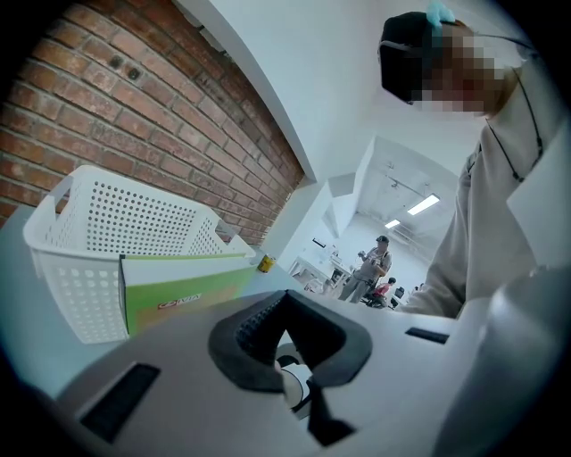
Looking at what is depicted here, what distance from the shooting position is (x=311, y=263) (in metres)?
1.579

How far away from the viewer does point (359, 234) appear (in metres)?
5.760

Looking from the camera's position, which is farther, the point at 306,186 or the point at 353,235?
the point at 353,235

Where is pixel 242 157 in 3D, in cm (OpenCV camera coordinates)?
(-20.4, -31.3, 56.7)

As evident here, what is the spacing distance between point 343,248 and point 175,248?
6377 mm

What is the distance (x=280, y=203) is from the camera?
103.1 centimetres

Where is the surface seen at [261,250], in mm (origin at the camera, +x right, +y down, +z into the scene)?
(-197, 200, 1052)

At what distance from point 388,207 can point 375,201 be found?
516mm

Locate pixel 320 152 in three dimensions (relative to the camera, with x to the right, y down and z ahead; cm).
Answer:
(22.2, -47.7, 80.0)

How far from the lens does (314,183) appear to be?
1034mm

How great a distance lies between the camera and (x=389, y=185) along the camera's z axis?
2934mm

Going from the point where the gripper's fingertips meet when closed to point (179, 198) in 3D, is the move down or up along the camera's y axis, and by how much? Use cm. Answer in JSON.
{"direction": "up", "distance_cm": 12.7}

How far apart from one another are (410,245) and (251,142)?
7.278 m

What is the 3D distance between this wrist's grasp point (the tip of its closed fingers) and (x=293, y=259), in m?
1.215

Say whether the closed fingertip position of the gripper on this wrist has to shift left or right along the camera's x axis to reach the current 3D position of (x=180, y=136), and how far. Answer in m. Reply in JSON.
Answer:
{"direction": "left", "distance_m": 0.357}

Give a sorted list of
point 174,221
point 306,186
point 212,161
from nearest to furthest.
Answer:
point 174,221, point 212,161, point 306,186

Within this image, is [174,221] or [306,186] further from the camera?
[306,186]

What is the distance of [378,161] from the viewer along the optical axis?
242.0cm

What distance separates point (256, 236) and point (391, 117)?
68.41 inches

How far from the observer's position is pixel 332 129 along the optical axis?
0.758m

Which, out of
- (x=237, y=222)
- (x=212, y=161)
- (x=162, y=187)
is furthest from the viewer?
(x=237, y=222)

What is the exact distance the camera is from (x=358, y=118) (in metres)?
0.980

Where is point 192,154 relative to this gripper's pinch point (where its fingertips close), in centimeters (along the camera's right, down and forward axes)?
(-34.6, -30.7, 28.3)

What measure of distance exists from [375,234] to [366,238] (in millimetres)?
471

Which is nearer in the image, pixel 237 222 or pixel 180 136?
pixel 180 136

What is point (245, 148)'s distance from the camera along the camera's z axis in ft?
1.811

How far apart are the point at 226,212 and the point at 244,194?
137 mm
